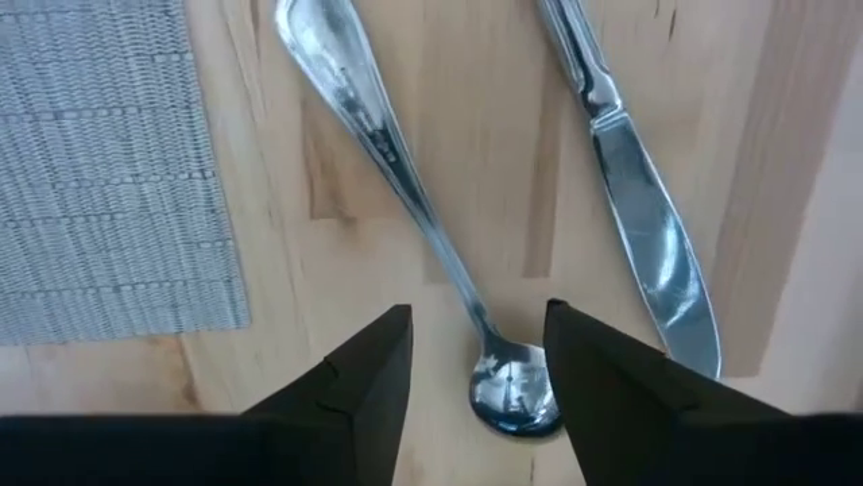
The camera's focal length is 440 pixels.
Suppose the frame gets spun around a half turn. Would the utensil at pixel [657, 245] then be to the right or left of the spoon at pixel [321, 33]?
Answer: left
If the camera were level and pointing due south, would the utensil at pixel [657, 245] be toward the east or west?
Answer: west
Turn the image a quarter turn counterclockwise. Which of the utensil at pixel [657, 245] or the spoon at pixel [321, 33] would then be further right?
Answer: the utensil
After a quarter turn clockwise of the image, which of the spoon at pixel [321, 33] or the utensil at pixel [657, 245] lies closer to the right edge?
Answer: the spoon
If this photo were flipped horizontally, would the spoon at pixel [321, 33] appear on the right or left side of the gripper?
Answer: right
